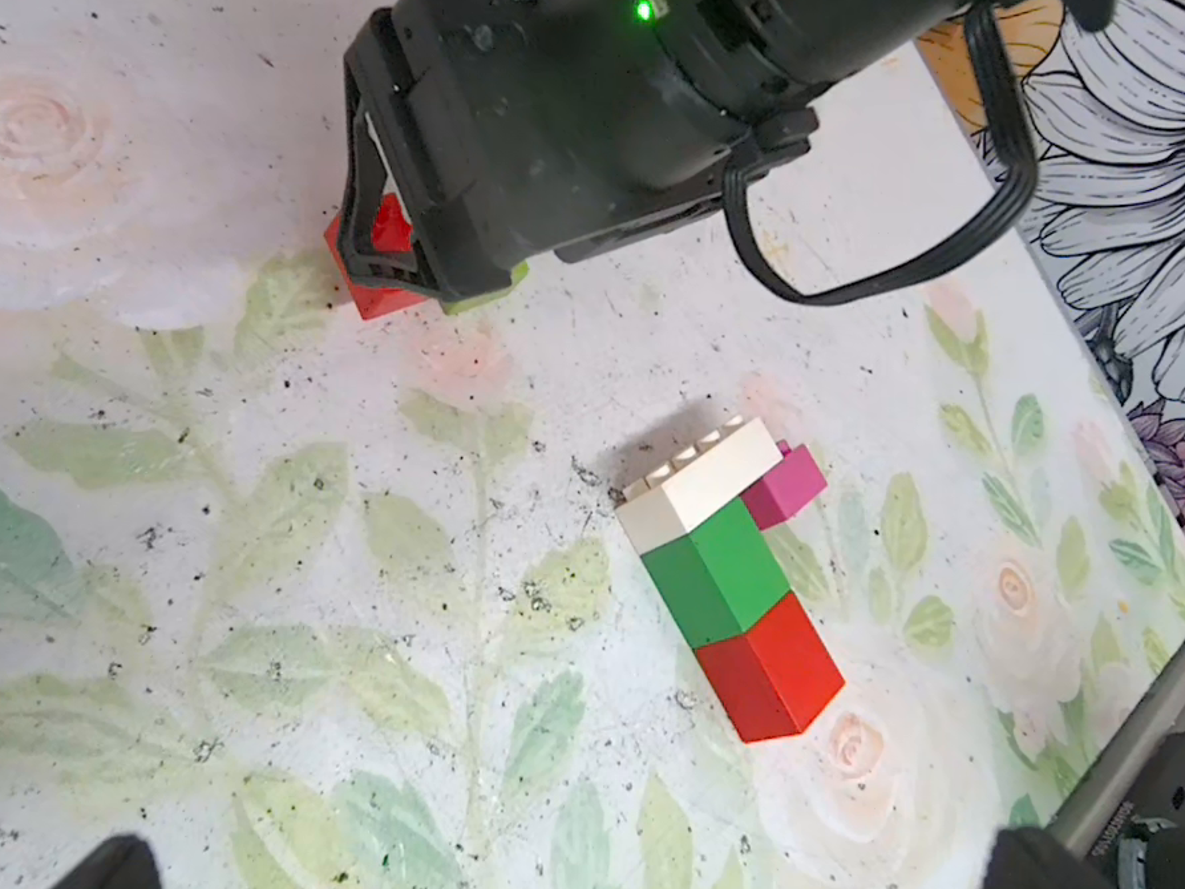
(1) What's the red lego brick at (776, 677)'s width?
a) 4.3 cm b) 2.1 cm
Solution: a
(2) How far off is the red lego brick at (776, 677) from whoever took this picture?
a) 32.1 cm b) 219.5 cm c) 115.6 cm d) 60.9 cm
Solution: a
